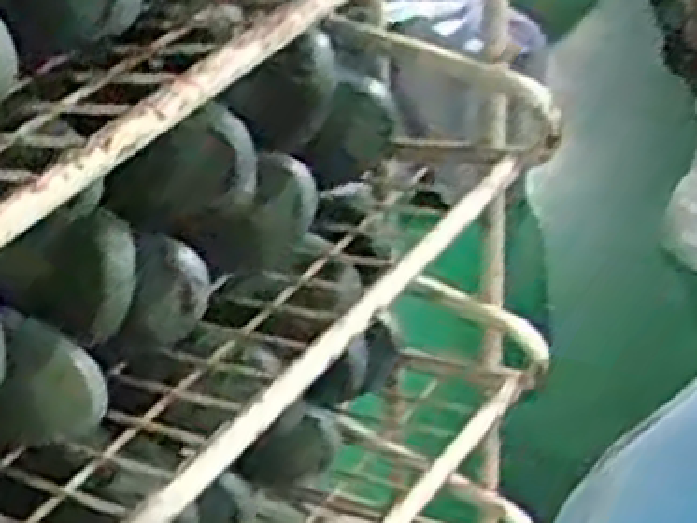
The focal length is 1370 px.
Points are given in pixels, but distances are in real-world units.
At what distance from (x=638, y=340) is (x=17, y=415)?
121.9 cm

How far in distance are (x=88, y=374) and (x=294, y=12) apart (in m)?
0.23

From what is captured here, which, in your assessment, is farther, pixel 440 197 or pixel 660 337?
pixel 660 337

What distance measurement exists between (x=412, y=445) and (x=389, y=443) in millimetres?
27

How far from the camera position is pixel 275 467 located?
3.422ft

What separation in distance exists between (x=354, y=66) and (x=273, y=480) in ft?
1.11

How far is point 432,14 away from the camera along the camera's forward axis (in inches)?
81.45

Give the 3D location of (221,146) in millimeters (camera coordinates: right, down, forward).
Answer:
(-70, -63, 749)

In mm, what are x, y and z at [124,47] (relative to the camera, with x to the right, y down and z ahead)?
(-108, -103, 662)

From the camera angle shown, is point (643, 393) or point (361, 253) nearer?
point (361, 253)

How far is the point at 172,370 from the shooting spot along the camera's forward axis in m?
0.81

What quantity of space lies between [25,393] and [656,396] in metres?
1.25

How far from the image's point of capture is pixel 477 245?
104.4 centimetres

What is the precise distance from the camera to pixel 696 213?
1.90 m

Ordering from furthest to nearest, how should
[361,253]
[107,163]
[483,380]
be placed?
[483,380] > [361,253] > [107,163]

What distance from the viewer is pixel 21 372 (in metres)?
0.73

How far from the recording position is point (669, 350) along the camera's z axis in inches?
72.22

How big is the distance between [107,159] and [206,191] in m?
0.21

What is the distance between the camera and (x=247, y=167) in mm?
768

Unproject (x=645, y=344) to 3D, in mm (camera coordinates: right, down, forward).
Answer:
(397, 111, 1827)

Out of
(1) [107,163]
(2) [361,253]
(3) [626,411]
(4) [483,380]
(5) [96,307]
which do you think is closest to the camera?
(1) [107,163]

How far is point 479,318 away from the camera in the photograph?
1026mm

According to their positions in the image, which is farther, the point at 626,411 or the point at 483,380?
the point at 626,411
